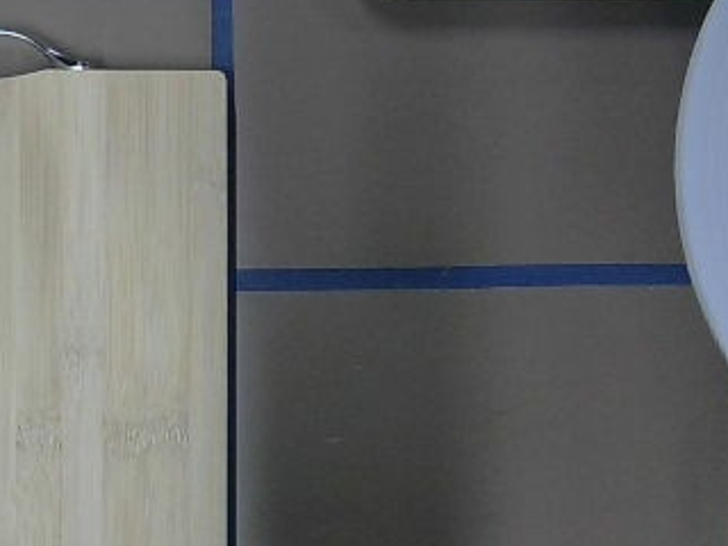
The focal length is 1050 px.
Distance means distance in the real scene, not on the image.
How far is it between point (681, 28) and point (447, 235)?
0.14 m

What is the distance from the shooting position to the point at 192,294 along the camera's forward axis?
1.528ft

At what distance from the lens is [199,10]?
46.7cm

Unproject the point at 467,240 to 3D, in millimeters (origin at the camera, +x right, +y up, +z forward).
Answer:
(47, 15, 491)

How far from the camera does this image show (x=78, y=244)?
45.7cm

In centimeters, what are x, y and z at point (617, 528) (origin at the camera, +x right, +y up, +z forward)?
(11.5, -11.7, 50.6)

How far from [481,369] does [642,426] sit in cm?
7.9

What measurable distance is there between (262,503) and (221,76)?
19.6cm

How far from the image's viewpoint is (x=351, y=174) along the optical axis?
18.97 inches

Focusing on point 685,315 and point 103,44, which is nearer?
point 103,44

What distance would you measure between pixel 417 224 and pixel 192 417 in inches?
5.30

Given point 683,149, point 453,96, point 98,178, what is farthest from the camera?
point 453,96

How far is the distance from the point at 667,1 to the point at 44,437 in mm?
345

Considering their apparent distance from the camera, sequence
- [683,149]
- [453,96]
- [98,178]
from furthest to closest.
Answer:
[453,96]
[98,178]
[683,149]

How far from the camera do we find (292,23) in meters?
0.47

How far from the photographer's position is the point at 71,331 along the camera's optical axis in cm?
45.9

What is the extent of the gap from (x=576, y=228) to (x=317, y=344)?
130mm

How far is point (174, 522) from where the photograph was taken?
1.547ft

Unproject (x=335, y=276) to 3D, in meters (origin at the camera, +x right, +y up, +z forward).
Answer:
(-0.013, -0.002, 0.484)

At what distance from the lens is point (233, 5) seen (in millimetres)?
469

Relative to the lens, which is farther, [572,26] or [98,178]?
[572,26]

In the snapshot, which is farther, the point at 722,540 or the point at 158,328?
the point at 722,540

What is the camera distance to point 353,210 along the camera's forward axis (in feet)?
1.58
